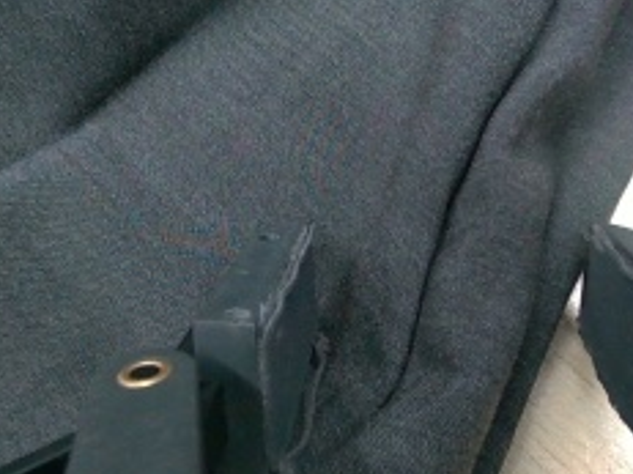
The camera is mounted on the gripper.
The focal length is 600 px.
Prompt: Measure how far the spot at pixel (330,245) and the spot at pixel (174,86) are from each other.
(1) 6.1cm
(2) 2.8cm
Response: 1

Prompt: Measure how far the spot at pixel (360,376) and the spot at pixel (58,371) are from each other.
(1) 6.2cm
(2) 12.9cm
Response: 1

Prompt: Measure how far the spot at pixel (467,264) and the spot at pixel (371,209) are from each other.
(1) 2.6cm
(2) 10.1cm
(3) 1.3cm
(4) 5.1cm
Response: 1

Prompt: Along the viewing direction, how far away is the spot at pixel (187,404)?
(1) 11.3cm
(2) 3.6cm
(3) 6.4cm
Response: 3

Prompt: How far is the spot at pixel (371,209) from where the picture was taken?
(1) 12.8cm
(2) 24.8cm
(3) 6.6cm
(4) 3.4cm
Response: 1

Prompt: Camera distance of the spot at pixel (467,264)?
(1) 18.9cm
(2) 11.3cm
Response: 2

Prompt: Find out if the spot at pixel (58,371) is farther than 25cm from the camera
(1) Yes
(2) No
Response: 2

